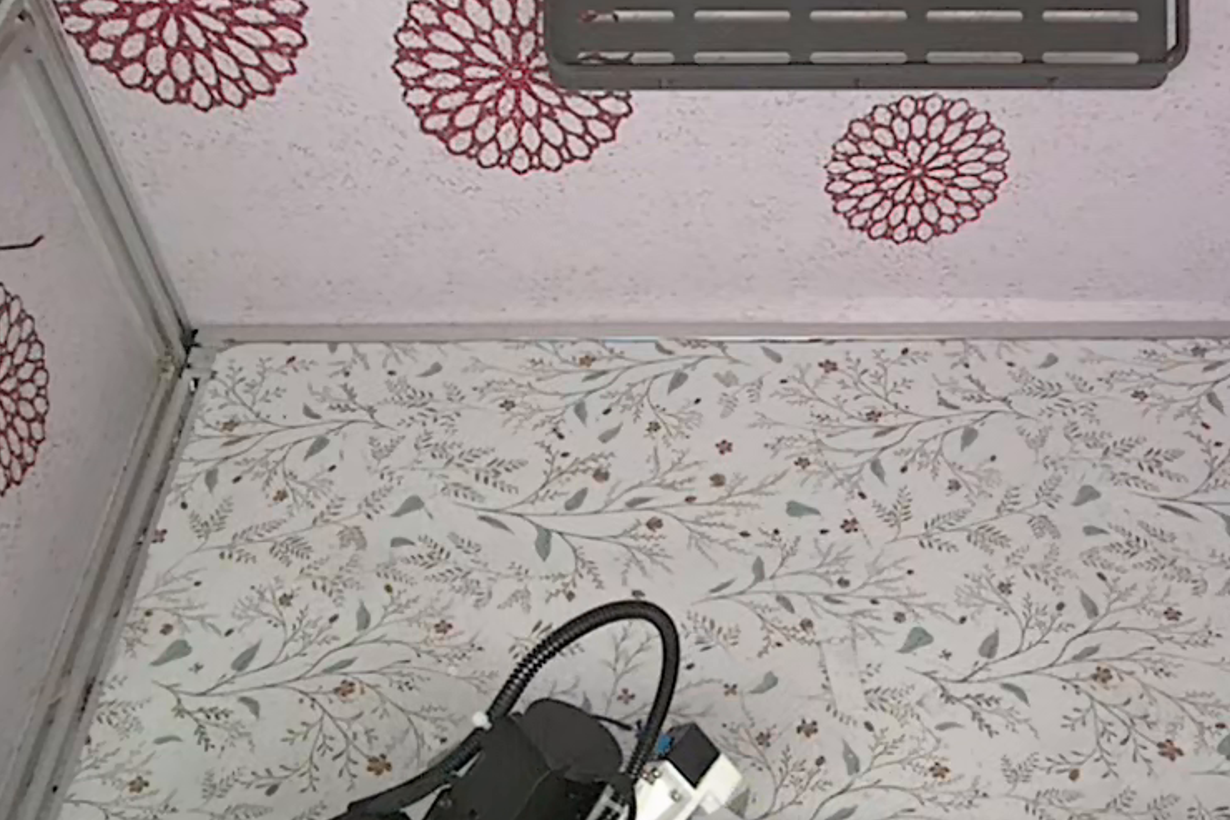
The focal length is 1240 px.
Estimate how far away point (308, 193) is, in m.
1.150
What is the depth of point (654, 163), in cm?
113.8
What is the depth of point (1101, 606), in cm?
103.9
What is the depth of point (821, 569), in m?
1.060
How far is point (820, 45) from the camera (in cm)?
95.1
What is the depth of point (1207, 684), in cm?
98.8
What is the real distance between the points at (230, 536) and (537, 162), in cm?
43.1
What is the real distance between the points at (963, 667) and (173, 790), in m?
0.618
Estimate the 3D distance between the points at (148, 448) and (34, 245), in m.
0.341
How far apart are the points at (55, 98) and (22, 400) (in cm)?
25.5
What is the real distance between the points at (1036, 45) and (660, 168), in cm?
35.5
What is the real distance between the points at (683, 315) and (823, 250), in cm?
15.7
